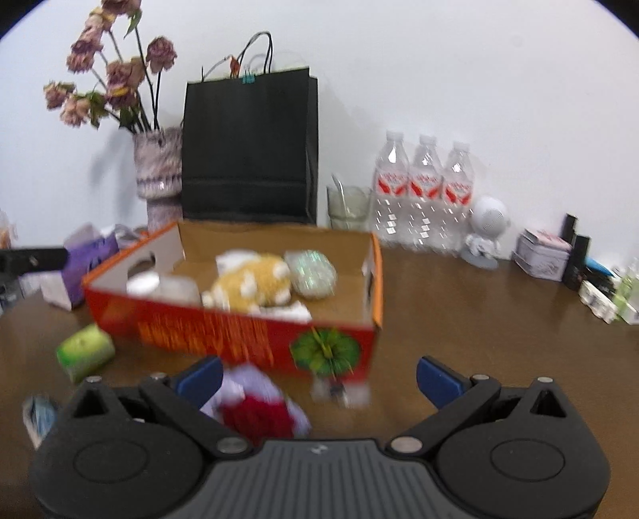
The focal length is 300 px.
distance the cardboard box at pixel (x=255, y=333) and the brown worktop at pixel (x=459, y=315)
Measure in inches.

10.6 in

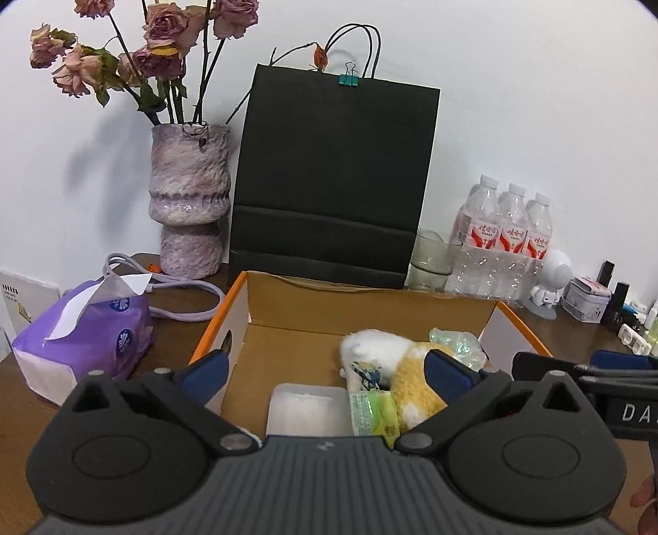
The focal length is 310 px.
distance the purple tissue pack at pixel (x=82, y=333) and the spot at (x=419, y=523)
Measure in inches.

10.4 in

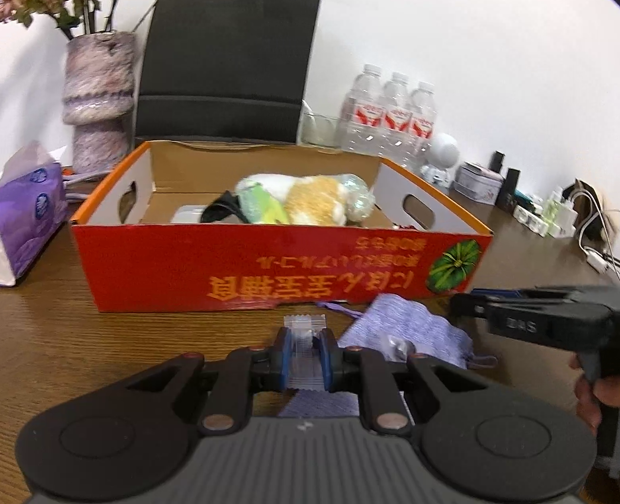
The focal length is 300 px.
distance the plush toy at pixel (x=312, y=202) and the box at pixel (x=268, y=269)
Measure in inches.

3.5 in

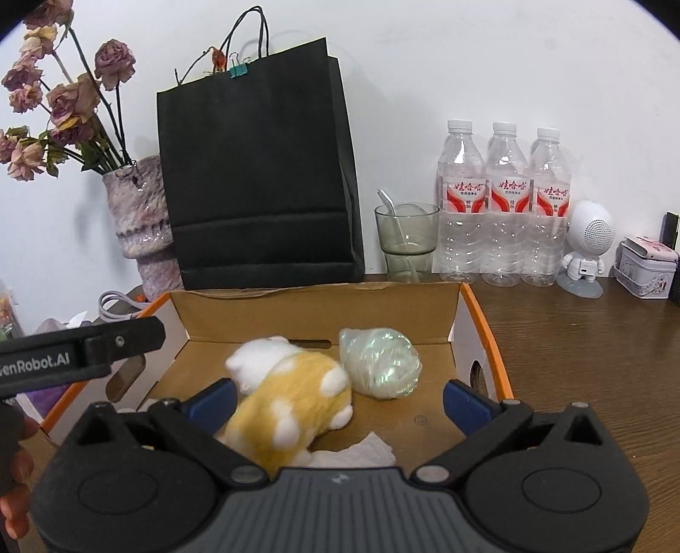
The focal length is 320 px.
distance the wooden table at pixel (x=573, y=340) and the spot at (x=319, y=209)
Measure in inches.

12.9 in

